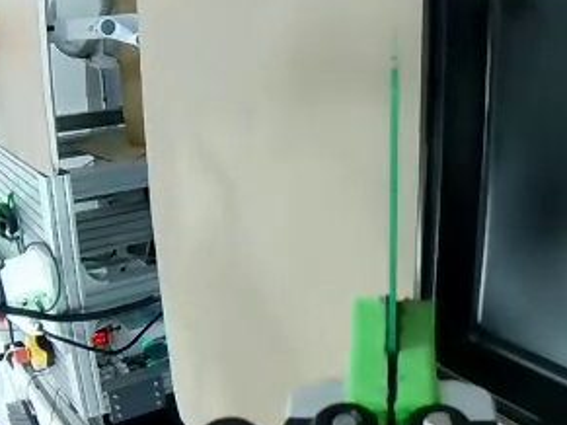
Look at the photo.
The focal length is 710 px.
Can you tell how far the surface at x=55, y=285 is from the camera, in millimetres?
1511 mm
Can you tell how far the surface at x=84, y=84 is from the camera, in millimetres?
2749 mm
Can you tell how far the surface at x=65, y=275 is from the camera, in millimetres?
1508 mm
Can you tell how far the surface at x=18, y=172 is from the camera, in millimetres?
1670 mm
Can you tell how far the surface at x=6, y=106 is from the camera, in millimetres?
1686 mm
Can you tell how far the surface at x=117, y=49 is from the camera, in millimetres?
2031 mm
